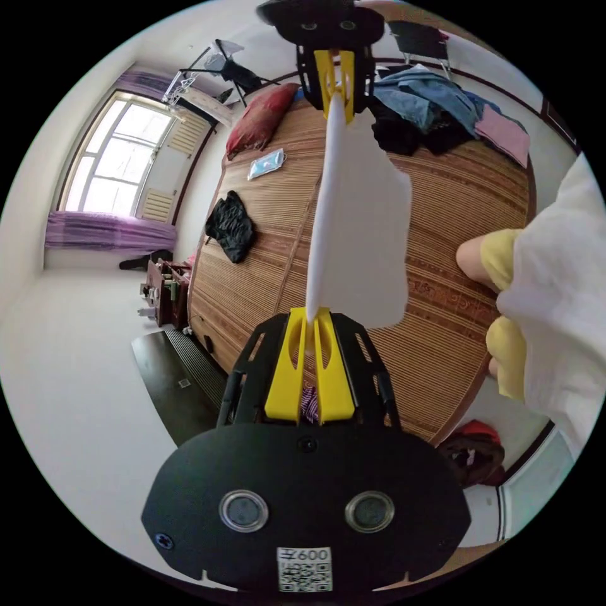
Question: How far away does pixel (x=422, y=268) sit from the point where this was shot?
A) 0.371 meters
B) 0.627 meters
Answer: B

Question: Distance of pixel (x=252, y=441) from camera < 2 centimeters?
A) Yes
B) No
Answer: B

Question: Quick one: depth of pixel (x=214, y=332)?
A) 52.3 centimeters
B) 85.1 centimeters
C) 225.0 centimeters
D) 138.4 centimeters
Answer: D

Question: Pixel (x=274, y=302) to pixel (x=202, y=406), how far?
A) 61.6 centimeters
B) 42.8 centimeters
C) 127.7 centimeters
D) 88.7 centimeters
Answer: D

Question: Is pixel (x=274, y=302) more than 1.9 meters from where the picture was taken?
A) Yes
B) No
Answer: B

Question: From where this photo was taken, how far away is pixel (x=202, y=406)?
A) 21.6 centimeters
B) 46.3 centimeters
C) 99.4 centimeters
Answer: C

